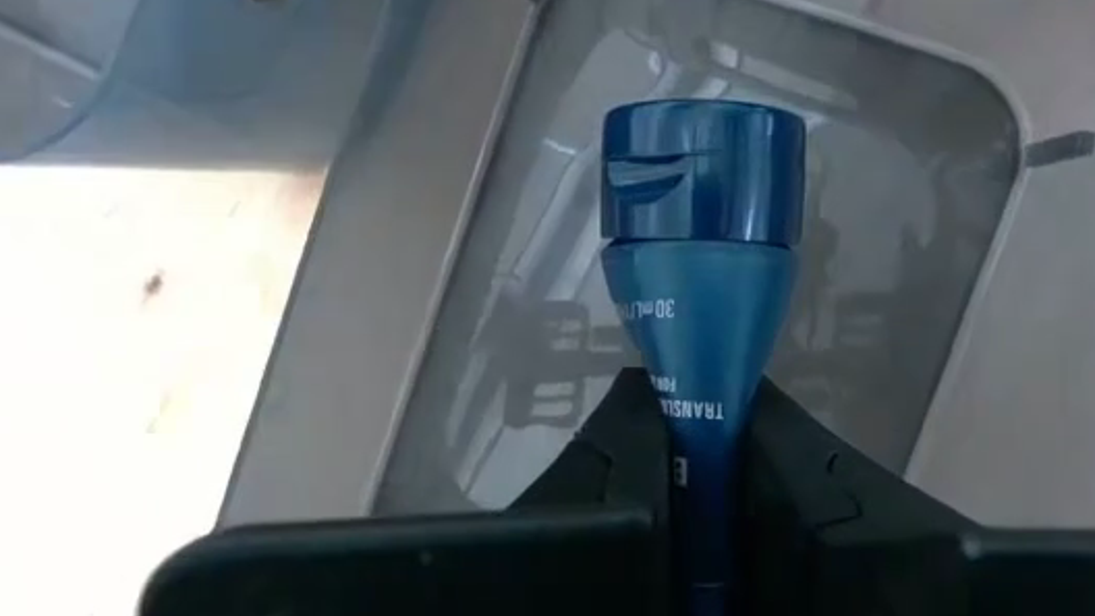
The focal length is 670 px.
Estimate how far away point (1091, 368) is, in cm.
16.2
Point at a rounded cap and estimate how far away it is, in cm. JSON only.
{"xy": [699, 156], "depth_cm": 8.5}
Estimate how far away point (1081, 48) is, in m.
0.160
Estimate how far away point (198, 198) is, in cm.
18.1
